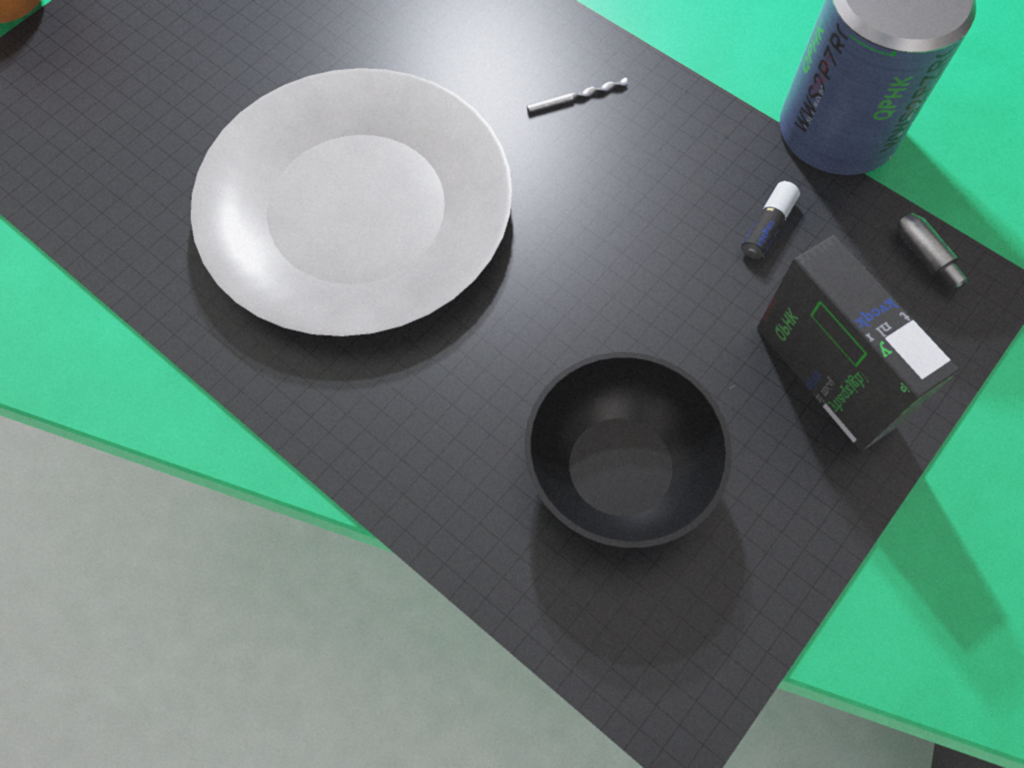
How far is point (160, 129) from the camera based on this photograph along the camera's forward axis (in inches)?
22.30

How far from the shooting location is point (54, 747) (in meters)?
1.217

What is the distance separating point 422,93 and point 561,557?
297mm

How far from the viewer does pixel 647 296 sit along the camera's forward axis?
51.7 centimetres

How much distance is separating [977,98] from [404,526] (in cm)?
45.1

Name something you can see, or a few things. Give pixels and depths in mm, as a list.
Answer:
- can (868,78): 473 mm
- plate (351,202): 539 mm

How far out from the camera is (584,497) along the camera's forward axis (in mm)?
465

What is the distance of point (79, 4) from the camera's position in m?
0.609

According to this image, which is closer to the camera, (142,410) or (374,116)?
(142,410)

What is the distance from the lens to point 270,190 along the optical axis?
0.542m

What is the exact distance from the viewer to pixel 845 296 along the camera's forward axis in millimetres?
430

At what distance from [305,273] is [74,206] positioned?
15.4 cm

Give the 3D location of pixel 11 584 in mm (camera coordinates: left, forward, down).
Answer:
(727, 1305, 291)

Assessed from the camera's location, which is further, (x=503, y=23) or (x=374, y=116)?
(x=503, y=23)

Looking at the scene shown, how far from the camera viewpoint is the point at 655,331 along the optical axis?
0.508 metres

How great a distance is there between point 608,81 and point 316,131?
0.620 ft

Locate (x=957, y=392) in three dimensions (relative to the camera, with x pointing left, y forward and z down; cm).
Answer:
(-24.4, 49.2, 0.5)

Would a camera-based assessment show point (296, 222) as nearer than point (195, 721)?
Yes
